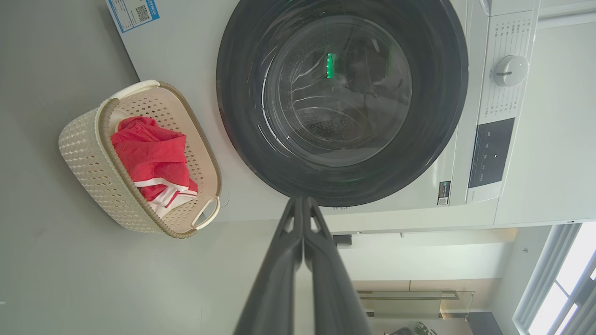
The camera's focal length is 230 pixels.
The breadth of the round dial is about 6.2 cm.
